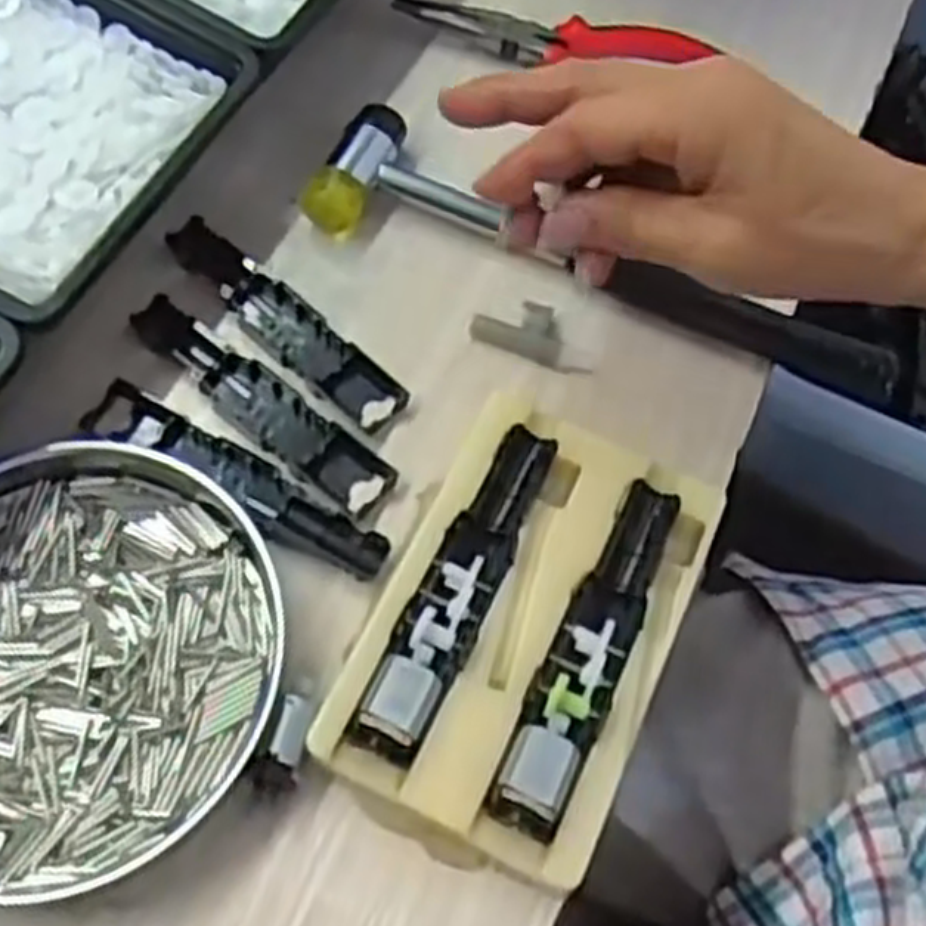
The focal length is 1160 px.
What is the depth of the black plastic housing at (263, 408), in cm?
42.7
